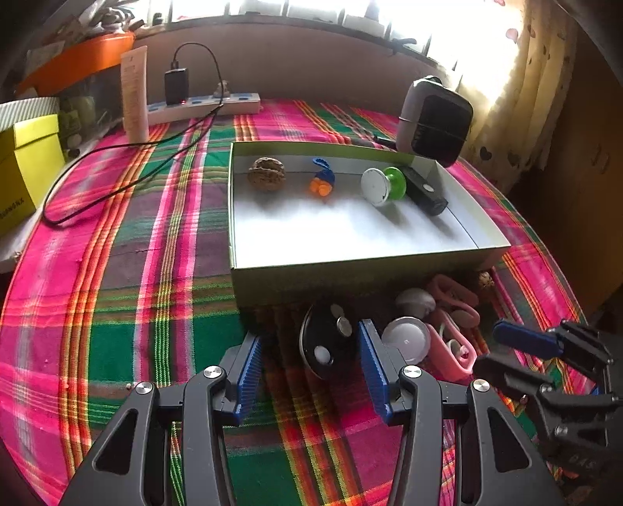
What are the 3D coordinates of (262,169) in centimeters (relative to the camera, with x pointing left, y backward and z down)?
(4.0, -17.9, -7.6)

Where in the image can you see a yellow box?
(27,167)

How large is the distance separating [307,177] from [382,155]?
0.090 m

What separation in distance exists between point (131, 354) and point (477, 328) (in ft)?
0.779

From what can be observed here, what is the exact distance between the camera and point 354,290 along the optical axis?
14.4 centimetres

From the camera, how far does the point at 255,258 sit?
154 mm

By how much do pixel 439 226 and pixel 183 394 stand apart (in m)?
0.247

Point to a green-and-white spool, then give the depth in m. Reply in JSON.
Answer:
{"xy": [383, 186], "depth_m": 0.198}

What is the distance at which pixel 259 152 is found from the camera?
201 mm

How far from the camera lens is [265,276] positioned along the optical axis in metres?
0.111

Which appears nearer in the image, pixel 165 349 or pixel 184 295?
pixel 165 349

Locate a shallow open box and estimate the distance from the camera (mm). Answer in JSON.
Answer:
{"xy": [351, 280], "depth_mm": 134}

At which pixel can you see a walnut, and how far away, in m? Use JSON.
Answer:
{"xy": [267, 174], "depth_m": 0.182}

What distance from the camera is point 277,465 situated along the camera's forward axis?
0.083m

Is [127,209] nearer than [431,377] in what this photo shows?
No

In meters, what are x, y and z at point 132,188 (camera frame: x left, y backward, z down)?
(0.179, -0.182, -0.076)

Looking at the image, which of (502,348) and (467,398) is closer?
(467,398)

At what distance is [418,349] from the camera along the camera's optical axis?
0.112 metres

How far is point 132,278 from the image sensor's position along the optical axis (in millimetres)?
129

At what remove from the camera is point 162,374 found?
0.325 feet

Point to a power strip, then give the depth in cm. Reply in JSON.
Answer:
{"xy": [202, 107], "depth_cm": 30.7}

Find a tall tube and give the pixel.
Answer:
[134, 97]

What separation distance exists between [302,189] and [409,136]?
204 mm
